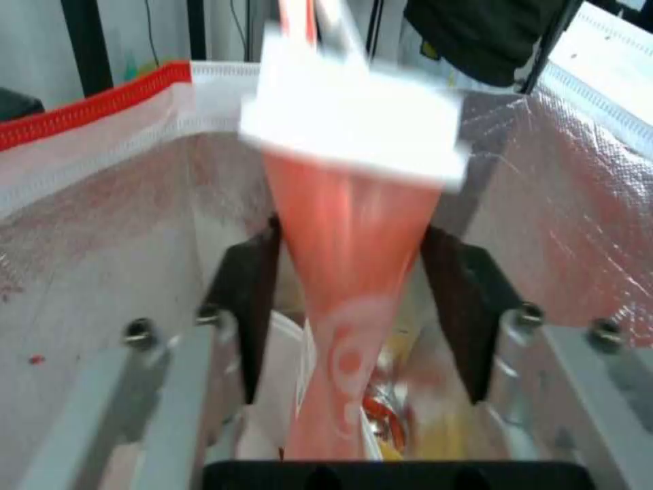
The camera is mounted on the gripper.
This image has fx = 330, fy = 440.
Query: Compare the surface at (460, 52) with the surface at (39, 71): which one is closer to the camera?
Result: surface at (39, 71)
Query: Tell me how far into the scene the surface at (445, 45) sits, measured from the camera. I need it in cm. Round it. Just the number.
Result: 75
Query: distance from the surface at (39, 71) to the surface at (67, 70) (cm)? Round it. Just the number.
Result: 6
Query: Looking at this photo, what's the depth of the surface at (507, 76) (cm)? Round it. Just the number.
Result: 75
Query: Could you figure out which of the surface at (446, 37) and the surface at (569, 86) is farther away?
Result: surface at (446, 37)
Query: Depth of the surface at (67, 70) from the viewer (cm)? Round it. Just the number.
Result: 67
